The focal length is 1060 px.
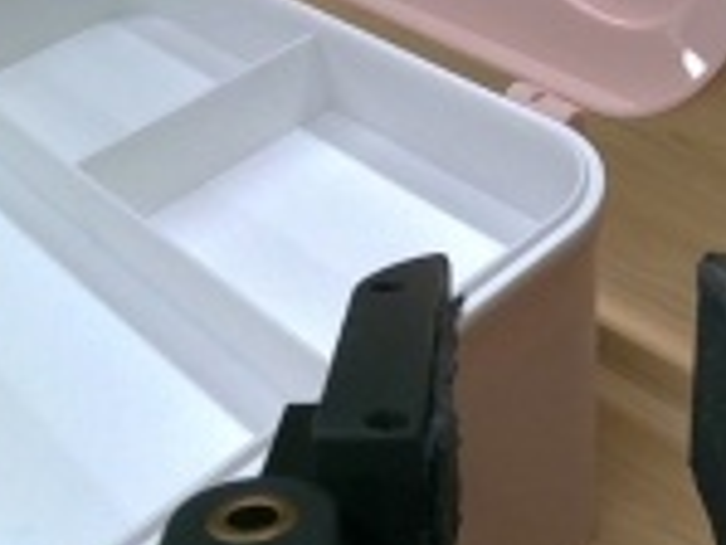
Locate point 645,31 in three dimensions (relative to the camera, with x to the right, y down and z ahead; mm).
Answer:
(72, -61, 263)

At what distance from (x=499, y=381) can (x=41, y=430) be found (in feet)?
0.312

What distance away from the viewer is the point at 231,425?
22.0 centimetres

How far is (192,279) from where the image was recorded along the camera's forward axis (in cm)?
23.2

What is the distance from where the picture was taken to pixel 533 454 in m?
0.246

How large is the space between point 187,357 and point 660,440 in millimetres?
162

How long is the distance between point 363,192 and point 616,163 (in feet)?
0.637

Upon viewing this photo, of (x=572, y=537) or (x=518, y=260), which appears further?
(x=572, y=537)

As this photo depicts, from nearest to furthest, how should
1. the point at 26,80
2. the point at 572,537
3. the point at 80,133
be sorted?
the point at 572,537 → the point at 80,133 → the point at 26,80

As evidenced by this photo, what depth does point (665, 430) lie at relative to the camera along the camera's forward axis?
1.072 ft

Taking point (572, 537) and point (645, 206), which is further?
point (645, 206)

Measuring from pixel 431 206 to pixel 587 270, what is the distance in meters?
0.050

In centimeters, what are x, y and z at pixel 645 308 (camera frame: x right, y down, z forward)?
(10.1, 1.3, 36.7)

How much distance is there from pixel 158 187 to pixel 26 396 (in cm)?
6.3

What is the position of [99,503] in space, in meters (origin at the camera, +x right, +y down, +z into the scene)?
(-0.050, 0.044, 0.211)

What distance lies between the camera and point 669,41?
257 mm

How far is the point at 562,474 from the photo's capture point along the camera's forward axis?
0.863 ft

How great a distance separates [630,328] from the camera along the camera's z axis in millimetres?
362

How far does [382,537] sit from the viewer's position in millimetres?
74

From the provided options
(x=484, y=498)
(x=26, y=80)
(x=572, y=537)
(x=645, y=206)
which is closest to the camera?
(x=484, y=498)

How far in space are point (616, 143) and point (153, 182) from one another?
0.235 m

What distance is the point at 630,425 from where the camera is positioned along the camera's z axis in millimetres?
331

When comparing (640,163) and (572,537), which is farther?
(640,163)
